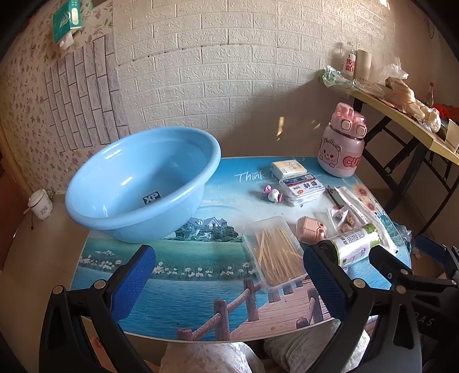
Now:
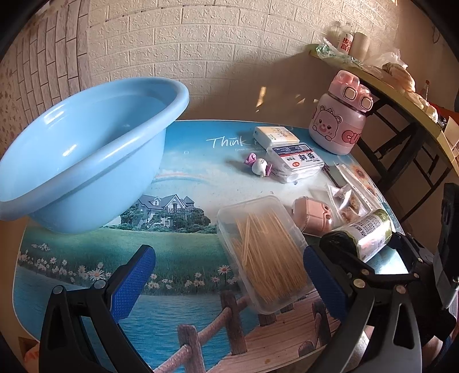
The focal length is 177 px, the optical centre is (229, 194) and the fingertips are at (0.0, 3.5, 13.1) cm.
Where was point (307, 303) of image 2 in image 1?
[303, 290]
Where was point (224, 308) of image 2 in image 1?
[245, 289]
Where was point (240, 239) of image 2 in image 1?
[257, 246]
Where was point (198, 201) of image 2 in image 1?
[230, 221]
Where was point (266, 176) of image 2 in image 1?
[278, 202]
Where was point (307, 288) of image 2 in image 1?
[302, 276]
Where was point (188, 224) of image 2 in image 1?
[223, 236]
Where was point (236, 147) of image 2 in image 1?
[257, 180]
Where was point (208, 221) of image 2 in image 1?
[237, 234]
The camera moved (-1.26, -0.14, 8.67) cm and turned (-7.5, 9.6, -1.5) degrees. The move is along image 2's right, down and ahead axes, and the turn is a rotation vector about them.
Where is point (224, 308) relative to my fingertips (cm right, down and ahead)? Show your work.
In image 1: (245, 289)
Lens distortion: too large to triangulate
Estimated depth: about 11.9 cm
Right of the camera: about -0.4 cm
Down from the camera: about 9.0 cm
Offset = (right, down, depth) - fingertips = (-0.4, 9.0, 11.9) - (0.0, 3.5, 13.1) = (-0.4, 5.5, -1.2) cm
Would closing now pinch that exact spot? no
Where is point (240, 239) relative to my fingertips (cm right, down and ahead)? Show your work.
In image 1: (257, 246)
Lens distortion: too large to triangulate
Estimated depth: about 16.5 cm
Right of the camera = (x - centre x) * depth / focal length = (240 - 229) * 16.5 / 177 = 1.0 cm
Down from the camera = (y - centre y) * depth / focal length = (239 - 194) * 16.5 / 177 = 4.2 cm
Offset = (right, down, depth) - fingertips = (1.0, 4.2, 16.5) - (0.0, 3.5, 13.1) = (1.0, 0.7, 3.4) cm
Would closing now pinch that exact spot? no
